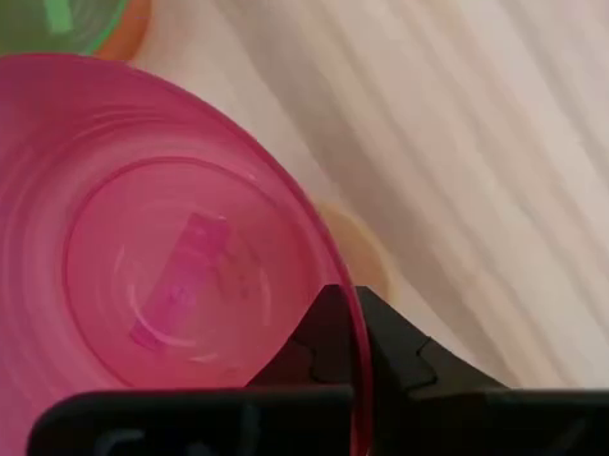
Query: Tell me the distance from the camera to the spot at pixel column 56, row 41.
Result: roughly 23.5 cm
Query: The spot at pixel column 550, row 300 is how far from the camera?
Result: roughly 26.0 cm
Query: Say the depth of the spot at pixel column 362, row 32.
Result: roughly 24.6 cm
